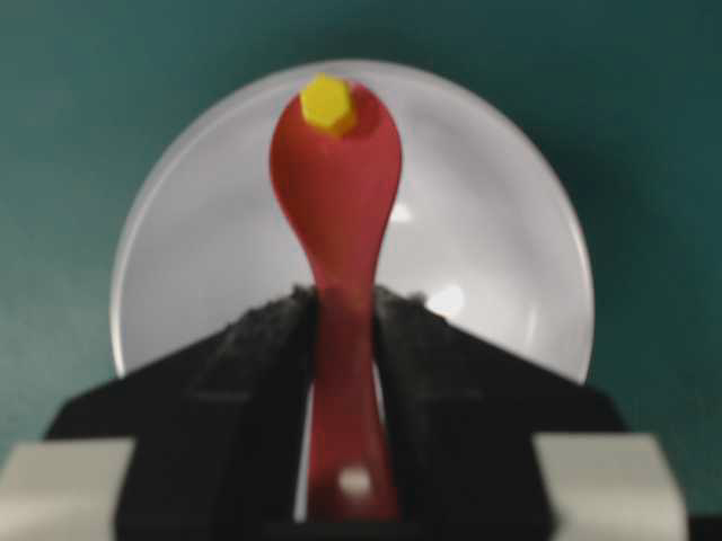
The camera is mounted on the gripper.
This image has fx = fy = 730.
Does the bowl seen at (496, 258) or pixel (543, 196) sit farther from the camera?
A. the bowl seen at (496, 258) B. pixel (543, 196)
A
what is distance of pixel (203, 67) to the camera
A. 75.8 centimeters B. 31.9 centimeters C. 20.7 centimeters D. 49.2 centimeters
B
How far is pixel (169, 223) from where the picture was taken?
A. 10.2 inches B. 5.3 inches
A
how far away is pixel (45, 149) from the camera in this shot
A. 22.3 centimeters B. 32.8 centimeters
B
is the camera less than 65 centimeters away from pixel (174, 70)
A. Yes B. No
A
